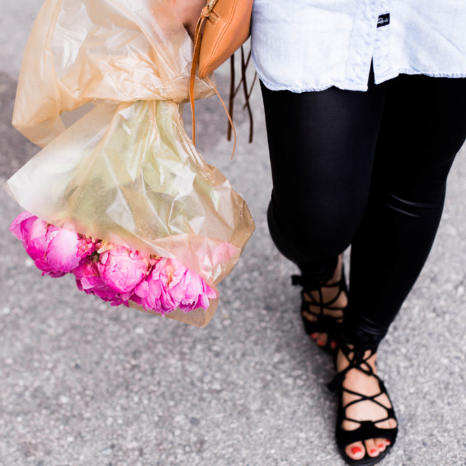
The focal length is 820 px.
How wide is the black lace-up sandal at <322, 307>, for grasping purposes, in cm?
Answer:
9.6 cm
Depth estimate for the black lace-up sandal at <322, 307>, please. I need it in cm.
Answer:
157.0 cm
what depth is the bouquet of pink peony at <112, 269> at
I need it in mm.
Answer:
1168 mm
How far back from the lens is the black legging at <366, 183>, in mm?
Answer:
1226 mm
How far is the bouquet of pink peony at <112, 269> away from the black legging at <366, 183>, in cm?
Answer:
39.7 cm
